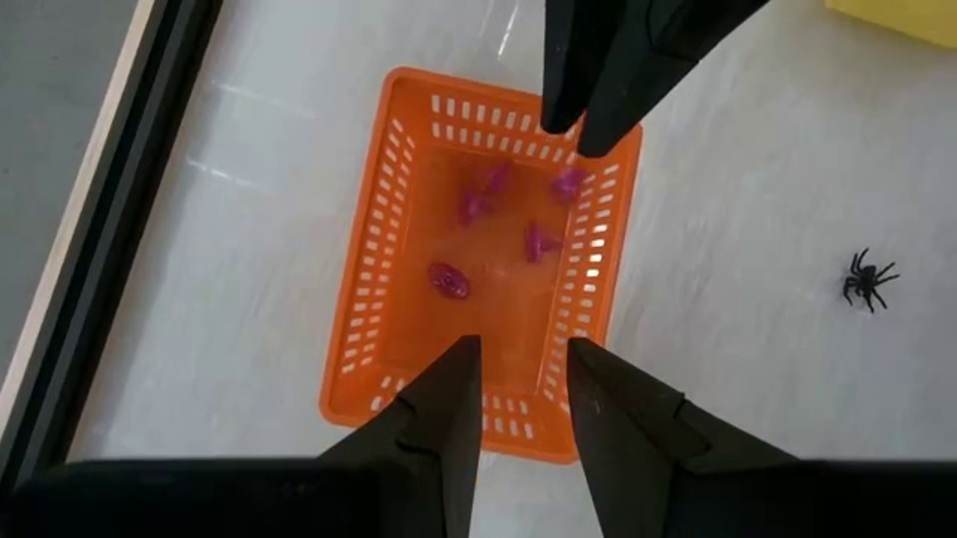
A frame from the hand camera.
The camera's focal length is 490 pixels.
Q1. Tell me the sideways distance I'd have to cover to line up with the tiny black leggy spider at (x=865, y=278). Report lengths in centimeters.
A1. 20.4 cm right

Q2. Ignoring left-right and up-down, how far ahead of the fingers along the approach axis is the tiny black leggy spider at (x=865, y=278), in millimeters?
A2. about 156 mm

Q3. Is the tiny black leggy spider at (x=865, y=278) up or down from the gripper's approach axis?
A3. down

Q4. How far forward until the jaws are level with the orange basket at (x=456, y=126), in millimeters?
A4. about 151 mm

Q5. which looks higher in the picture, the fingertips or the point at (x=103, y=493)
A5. the fingertips

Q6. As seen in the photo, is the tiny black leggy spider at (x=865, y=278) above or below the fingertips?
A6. above

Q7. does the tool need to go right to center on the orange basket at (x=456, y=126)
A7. nope

